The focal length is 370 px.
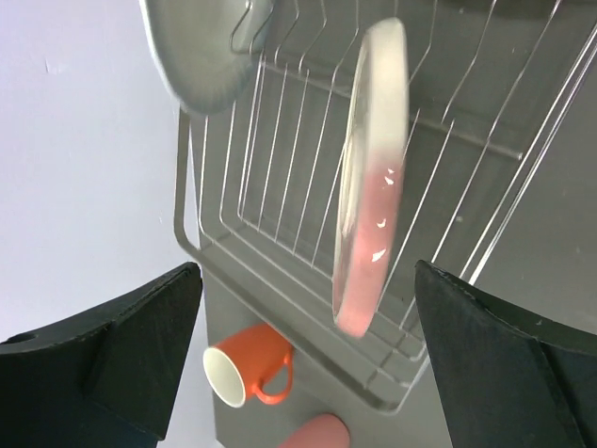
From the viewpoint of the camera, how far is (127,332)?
3.63 inches

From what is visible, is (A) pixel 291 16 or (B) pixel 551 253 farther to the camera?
(A) pixel 291 16

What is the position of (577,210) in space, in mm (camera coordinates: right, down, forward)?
(209, -10, 270)

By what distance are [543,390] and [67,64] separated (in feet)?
1.69

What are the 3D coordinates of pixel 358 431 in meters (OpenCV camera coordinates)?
(0.079, 0.273, 0.479)

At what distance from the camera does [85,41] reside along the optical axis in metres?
0.43

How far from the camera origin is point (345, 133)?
1.248ft

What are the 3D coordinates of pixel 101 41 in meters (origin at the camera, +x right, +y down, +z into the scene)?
(-0.236, -0.218, 0.438)

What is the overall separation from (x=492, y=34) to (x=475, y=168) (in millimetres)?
103

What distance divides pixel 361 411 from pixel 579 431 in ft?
1.50

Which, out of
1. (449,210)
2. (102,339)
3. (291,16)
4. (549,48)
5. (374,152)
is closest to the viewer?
(102,339)

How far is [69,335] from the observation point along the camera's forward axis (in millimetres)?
77

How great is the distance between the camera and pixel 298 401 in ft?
1.79

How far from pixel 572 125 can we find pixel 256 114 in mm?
323

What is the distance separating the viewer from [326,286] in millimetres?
452

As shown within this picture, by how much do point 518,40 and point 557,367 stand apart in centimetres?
28.6

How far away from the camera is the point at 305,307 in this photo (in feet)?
1.59

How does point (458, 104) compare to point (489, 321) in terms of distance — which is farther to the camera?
point (458, 104)

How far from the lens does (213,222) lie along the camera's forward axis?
0.57 m

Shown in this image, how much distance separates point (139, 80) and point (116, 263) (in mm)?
251

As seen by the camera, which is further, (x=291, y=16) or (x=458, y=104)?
(x=291, y=16)

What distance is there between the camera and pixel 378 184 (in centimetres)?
17.0

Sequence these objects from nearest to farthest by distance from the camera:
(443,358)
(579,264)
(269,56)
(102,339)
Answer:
(102,339) → (443,358) → (579,264) → (269,56)
